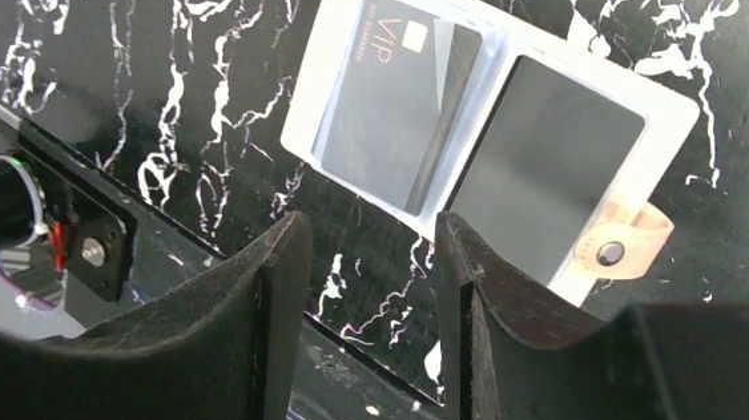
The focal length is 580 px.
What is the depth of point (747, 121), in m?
0.197
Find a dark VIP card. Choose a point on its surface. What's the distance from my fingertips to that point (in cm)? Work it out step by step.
Where the fingertips would meet: pixel (368, 225), depth ≈ 14.9 cm
Dark VIP card: pixel (391, 110), depth ≈ 25.7 cm
Ahead = object depth - fingertip depth = 25.7 - 14.9 = 10.8 cm
Right of the fingertips ≈ 0.5 cm
Down from the fingertips ≈ -3.8 cm
Straight-line distance = sqrt(ahead^2 + right^2 + down^2) = sqrt(10.8^2 + 0.5^2 + (-3.8)^2) = 11.5 cm
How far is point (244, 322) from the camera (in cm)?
8.6
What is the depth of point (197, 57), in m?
0.309
